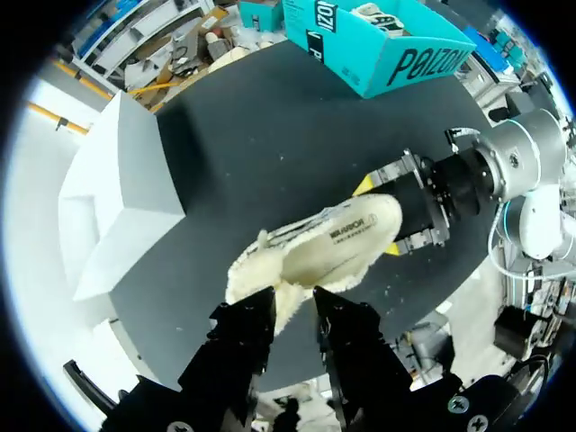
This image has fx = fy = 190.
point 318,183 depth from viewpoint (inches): 11.3
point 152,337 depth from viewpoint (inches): 11.5
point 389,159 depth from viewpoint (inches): 11.0
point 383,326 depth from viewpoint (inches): 10.4
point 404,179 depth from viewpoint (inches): 10.8
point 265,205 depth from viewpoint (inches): 11.4
